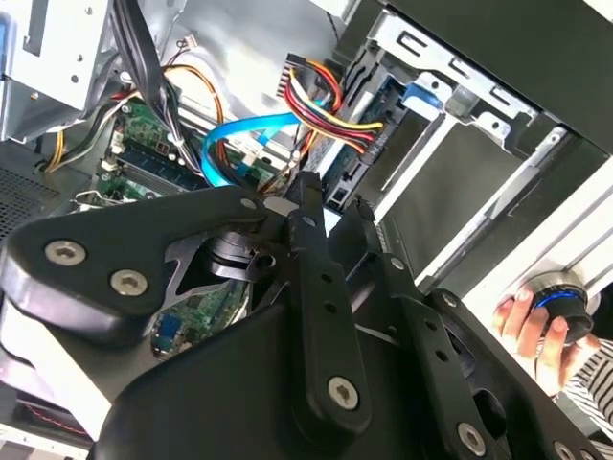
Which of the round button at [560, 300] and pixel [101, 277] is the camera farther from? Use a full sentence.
Between pixel [101, 277] and the round button at [560, 300], the one that lies farther from the camera is the round button at [560, 300].
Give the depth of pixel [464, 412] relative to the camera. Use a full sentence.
In this image, the depth of pixel [464, 412] is roughly 7.1 cm.
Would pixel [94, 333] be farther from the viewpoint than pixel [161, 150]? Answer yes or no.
no
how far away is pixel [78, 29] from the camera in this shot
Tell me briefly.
Pixel [78, 29] has a depth from the camera of 15.7 cm.
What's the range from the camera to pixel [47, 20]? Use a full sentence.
Seen from the camera, pixel [47, 20] lies at a depth of 15.6 cm.
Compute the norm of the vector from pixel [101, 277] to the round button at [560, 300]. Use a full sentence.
The vector from pixel [101, 277] to the round button at [560, 300] has a length of 45.8 cm.
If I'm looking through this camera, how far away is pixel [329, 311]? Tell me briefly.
Pixel [329, 311] has a depth from the camera of 8.0 cm.
